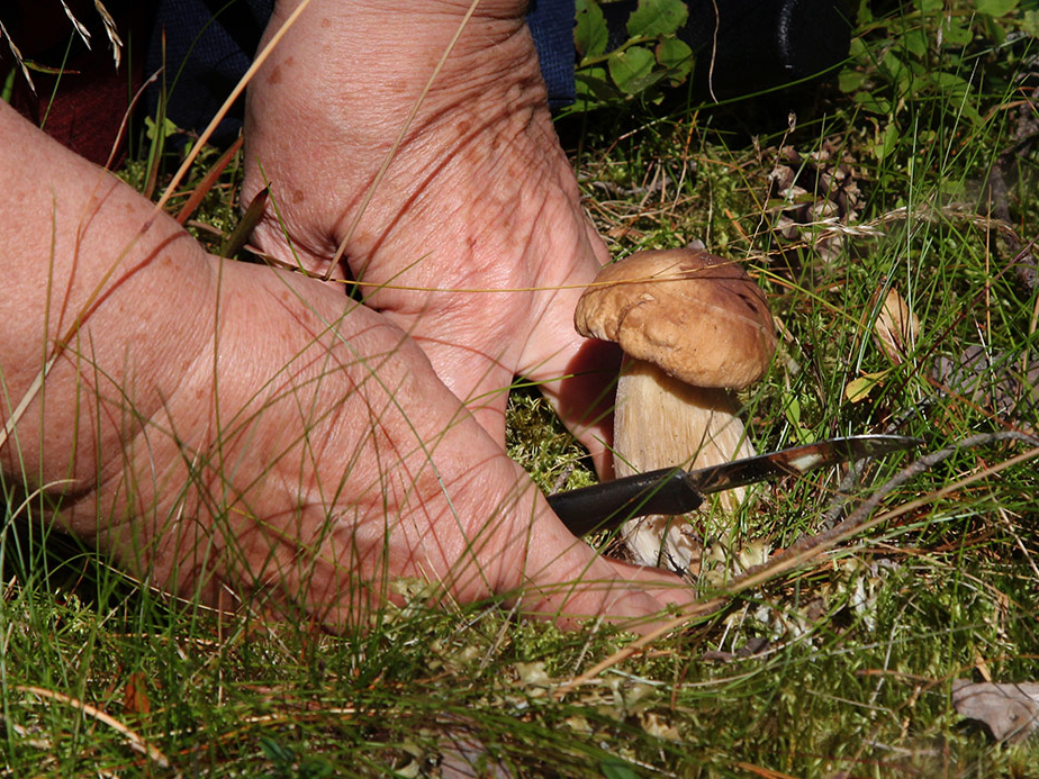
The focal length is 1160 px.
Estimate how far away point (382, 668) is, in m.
0.244
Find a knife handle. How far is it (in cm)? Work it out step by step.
Pixel: (625, 500)
Endpoints: (553, 512), (695, 488)
Size in the image = sqrt((695 - 553)**2 + (512 - 488)**2) = 144 px
Actual size ~ 3.7 cm
Distance from the camera = focal length * actual size / size in the image = 1160 * 3.7 / 144 = 29.8 cm
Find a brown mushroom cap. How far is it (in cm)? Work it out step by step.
Pixel: (681, 317)
Endpoints: (588, 288), (774, 343)
Size in the image = sqrt((774 - 588)**2 + (343 - 288)**2) = 194 px
Actual size ~ 4.7 cm
Distance from the camera = focal length * actual size / size in the image = 1160 * 4.7 / 194 = 28.1 cm
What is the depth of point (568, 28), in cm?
38.7
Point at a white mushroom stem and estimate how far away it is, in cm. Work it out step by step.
Pixel: (672, 442)
Endpoints: (665, 371), (676, 570)
Size in the image = sqrt((676 - 665)**2 + (570 - 371)**2) = 199 px
Actual size ~ 5.3 cm
Distance from the camera = focal length * actual size / size in the image = 1160 * 5.3 / 199 = 30.9 cm
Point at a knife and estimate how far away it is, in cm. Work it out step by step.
Pixel: (704, 482)
Endpoints: (558, 514), (919, 441)
Size in the image = sqrt((919 - 558)**2 + (514 - 441)**2) = 368 px
Actual size ~ 9.4 cm
Distance from the camera = focal length * actual size / size in the image = 1160 * 9.4 / 368 = 29.6 cm
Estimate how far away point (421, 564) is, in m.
0.280
